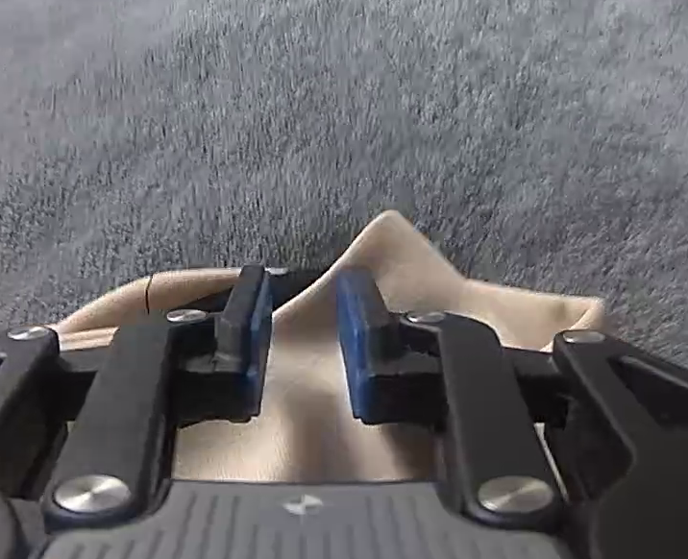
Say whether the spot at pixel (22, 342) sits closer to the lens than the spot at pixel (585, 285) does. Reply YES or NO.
YES
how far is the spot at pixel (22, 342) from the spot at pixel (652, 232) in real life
Straight line: 16.9 cm.
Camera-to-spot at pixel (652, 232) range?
It's roughly 19.3 cm from the lens.
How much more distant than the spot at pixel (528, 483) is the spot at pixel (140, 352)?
About 2.3 cm.
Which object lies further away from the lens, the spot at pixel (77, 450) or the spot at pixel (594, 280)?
Probably the spot at pixel (594, 280).
